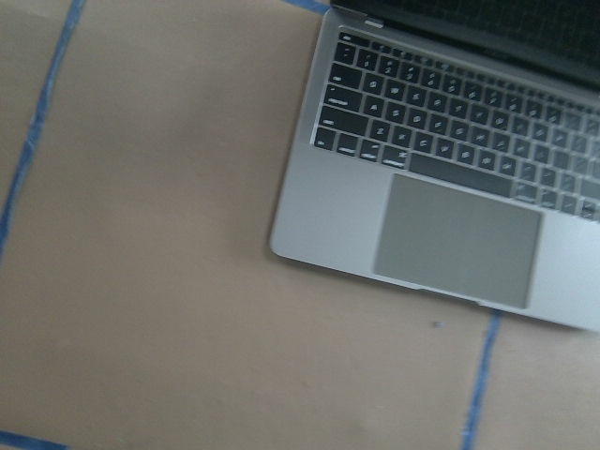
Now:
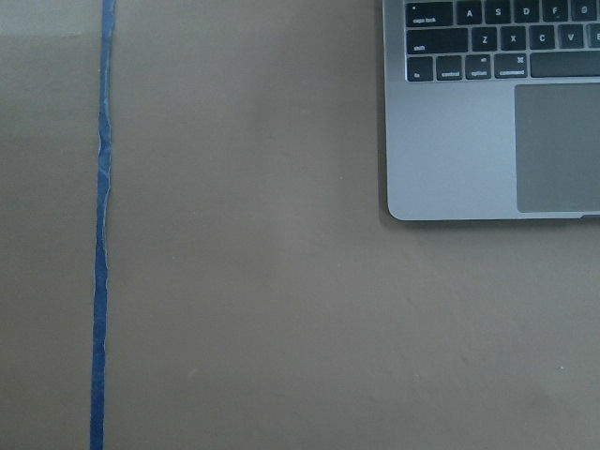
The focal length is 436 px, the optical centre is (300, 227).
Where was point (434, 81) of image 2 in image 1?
[333, 151]
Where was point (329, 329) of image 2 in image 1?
[193, 332]
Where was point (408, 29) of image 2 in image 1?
[323, 104]
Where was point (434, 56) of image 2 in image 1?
[338, 132]
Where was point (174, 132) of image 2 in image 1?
[105, 127]
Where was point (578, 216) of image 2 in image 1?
[417, 287]
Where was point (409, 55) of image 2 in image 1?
[319, 125]
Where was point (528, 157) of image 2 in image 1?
[389, 231]
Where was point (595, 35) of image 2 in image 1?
[462, 153]
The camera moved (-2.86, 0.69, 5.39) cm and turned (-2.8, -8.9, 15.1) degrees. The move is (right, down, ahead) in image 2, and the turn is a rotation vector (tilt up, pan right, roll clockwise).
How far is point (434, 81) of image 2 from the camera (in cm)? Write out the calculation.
Same point in image 1: (333, 151)
Lens distortion: small
With the camera's turn undone = (333, 151) rotated by (2.8, 8.9, -15.1) degrees = (378, 112)
Disparity in x = 378 - 434 = -56 px
Pixels from centre = 378 - 300 = 78 px
Depth = (focal length × move right - pixels from centre × move ahead) / disparity = (436 × (-2.86) - 78 × 5.39) / (-56) = (-1246.96 - 420.42) / (-56) = -1667.38 / (-56) = 29.8 cm
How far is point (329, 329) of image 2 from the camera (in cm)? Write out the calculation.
Same point in image 1: (193, 332)
Lens distortion: small
With the camera's turn undone = (193, 332) rotated by (2.8, 8.9, -15.1) degrees = (290, 323)
Disparity in x = 290 - 329 = -39 px
Pixels from centre = 290 - 300 = -10 px
Depth = (focal length × move right - pixels from centre × move ahead) / disparity = (436 × (-2.86) - (-10) × 5.39) / (-39) = (-1246.96 - (-53.9)) / (-39) = -1193.06 / (-39) = 30.6 cm
